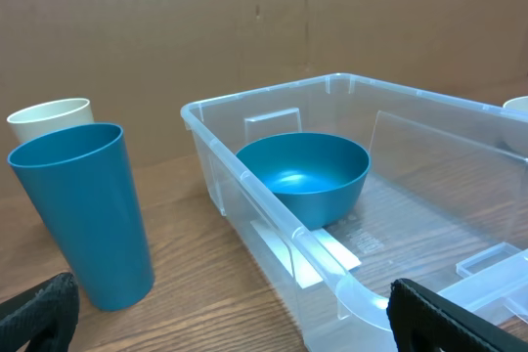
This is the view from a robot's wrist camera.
The distance from the camera to the container located at (444,224) comes out to 36.6 centimetres.
The z-distance from the camera to the blue bowl located at (309,165) is 46.6 centimetres.
